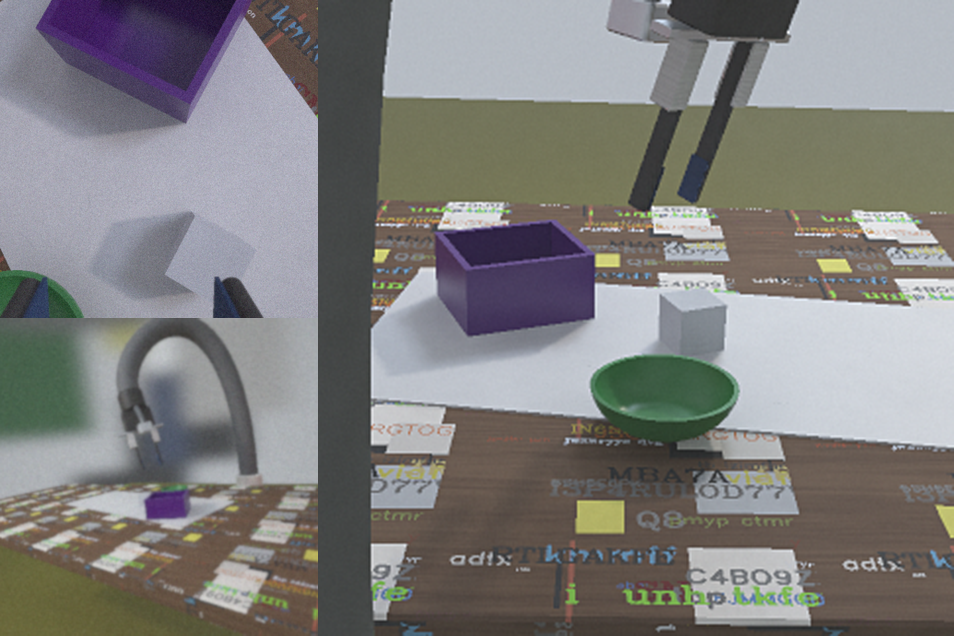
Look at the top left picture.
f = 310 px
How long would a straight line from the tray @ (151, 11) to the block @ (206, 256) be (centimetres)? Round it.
Around 15cm.
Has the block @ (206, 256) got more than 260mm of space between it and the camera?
No.
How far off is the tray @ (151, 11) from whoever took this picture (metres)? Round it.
Around 0.20m.
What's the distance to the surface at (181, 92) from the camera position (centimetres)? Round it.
Around 15cm.
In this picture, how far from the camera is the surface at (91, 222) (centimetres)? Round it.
Around 20cm.
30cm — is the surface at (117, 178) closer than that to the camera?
Yes.
